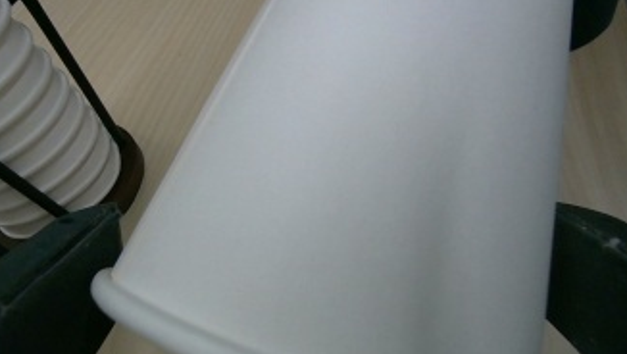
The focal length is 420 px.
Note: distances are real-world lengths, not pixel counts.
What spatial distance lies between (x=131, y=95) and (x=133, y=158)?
0.284 feet

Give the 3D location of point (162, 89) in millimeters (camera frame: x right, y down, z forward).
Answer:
(-120, -69, 327)

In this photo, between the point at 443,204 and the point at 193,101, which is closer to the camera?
the point at 443,204

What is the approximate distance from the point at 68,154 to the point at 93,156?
0.69 inches

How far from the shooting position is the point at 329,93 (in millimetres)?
68

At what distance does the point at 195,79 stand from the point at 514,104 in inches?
11.55

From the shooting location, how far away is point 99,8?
430 mm

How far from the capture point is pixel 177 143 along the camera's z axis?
286 millimetres

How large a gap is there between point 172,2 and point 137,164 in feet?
0.716

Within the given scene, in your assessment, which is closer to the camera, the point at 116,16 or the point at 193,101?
the point at 193,101

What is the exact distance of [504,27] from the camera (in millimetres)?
75

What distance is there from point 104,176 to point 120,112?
9.3 cm

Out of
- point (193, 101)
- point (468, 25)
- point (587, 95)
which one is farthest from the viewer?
point (193, 101)

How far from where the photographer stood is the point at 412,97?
68 mm

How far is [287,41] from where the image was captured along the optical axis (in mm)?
76

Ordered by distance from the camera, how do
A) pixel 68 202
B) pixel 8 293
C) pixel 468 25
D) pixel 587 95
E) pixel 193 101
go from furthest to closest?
pixel 193 101, pixel 587 95, pixel 68 202, pixel 468 25, pixel 8 293

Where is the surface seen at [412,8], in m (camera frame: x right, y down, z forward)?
(0.017, -0.030, 0.074)

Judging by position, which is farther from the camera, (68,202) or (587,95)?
(587,95)

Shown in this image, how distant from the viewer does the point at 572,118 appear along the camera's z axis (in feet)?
0.805

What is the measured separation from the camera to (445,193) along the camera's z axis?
63 millimetres

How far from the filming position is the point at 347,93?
0.068 metres

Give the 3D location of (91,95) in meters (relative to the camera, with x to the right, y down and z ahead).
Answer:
(-0.133, -0.049, 0.243)

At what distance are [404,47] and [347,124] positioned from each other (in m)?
0.018
